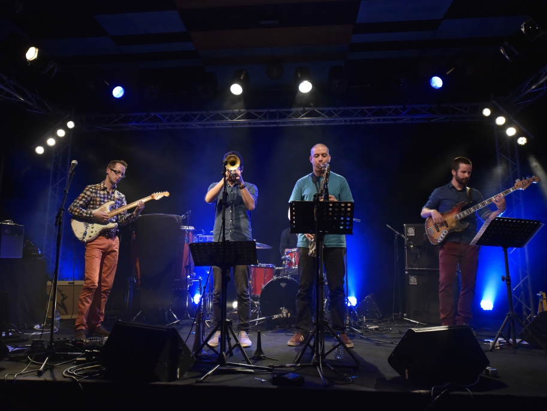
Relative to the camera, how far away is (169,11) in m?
6.29

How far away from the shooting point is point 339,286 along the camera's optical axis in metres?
4.48

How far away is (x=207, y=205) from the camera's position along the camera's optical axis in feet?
30.8

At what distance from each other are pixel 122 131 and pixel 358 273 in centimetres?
668

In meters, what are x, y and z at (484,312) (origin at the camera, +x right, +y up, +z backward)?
(4.48, -2.27, -8.03)

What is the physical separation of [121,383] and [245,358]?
1.07m

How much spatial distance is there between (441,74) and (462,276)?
4.10 m

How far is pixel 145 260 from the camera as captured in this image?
22.5ft

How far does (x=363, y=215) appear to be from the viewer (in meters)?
8.99

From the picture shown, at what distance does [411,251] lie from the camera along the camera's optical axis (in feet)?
24.3

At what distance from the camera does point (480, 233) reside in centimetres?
447

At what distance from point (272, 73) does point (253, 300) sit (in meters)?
4.43

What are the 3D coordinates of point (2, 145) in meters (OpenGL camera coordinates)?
(-5.52, 1.22, -7.83)

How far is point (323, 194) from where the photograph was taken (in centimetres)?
392

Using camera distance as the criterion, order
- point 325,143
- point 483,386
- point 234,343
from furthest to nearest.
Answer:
point 325,143 > point 234,343 > point 483,386

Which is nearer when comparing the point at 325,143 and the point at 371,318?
the point at 371,318

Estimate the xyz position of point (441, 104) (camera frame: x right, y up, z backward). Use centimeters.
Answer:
(342, 204, -770)

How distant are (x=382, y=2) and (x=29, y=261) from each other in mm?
7155

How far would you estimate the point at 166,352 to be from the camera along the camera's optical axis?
322cm

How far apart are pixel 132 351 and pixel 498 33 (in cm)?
770

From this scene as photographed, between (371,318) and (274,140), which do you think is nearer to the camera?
(371,318)

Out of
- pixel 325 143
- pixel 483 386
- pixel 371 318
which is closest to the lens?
pixel 483 386

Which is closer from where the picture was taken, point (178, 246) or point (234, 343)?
point (234, 343)
